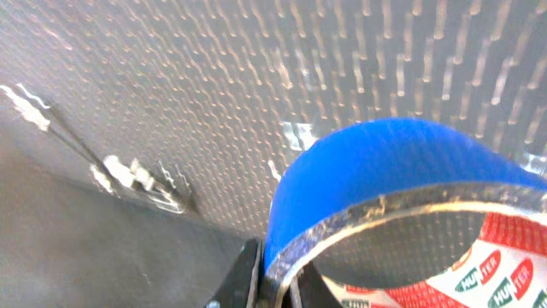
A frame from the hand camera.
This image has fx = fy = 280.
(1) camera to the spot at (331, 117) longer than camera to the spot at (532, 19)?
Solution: Yes
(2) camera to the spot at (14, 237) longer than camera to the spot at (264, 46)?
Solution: Yes
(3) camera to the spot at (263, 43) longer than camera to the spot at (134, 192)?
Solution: No
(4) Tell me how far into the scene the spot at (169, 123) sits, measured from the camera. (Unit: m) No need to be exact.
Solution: 0.31 meters
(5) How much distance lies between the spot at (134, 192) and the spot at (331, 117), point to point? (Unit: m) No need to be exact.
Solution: 0.30 meters
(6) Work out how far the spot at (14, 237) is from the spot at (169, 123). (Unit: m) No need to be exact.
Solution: 0.31 meters
